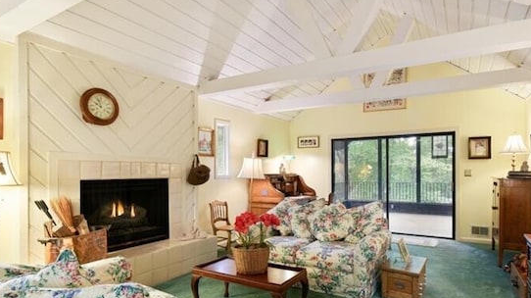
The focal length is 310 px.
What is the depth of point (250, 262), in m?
2.588
